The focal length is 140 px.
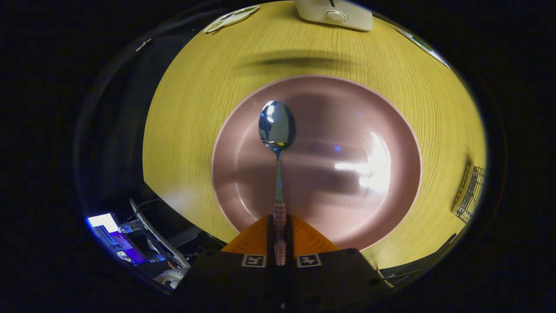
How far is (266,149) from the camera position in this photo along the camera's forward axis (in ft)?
0.50

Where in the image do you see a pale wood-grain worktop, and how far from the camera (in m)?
(196,108), 0.189 m

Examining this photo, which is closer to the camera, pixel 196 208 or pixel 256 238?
pixel 256 238

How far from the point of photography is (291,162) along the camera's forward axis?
5.83 inches

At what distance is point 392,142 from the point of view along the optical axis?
109 millimetres

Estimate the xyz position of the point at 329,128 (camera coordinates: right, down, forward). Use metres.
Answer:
(0.048, -0.038, 0.132)

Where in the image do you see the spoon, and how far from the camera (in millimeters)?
[278, 130], 141 millimeters

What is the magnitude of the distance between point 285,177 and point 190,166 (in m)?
0.17

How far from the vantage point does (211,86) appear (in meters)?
0.18

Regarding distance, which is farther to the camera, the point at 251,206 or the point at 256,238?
the point at 251,206

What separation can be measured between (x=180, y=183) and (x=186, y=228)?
878 millimetres

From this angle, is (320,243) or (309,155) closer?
(320,243)

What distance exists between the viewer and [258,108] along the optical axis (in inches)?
5.53

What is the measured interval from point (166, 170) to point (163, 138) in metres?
0.08

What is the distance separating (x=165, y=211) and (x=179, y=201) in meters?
0.75

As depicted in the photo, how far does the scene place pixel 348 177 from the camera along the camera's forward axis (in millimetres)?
134

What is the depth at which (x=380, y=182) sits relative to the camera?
0.12 meters

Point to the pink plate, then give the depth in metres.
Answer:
(391,130), 0.106 metres

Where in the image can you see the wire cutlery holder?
(471, 195)

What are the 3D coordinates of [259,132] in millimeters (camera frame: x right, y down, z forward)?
(-23, -36, 149)

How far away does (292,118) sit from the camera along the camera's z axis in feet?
0.45
